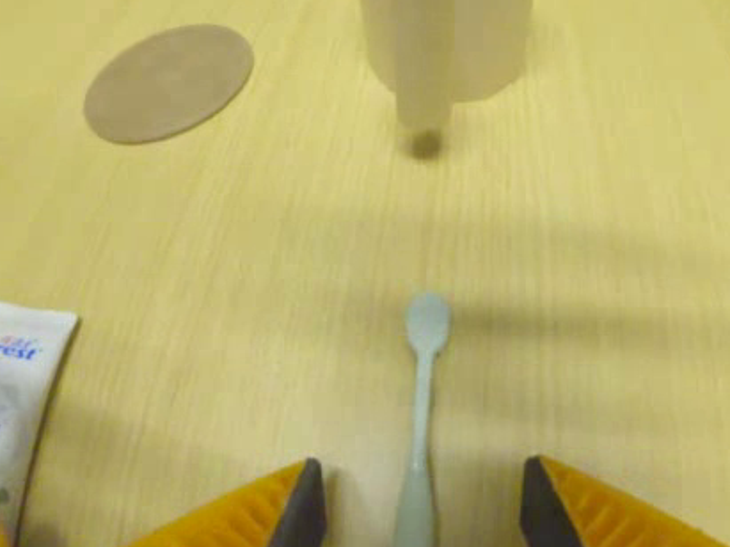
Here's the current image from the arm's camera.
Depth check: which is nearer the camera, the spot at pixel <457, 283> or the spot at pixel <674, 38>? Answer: The spot at pixel <457, 283>
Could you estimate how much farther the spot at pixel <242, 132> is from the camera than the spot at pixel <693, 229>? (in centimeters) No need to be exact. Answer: ~5 cm
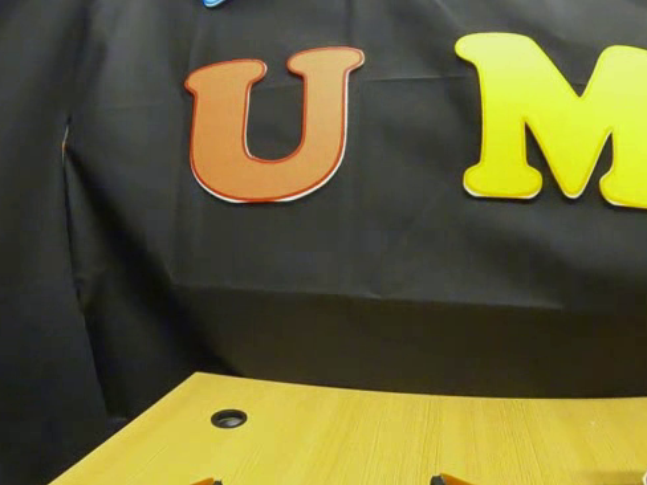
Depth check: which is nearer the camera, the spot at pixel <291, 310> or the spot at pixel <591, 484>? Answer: The spot at pixel <591, 484>
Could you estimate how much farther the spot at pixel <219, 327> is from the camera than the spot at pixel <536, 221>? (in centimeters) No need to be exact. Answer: ~11 cm
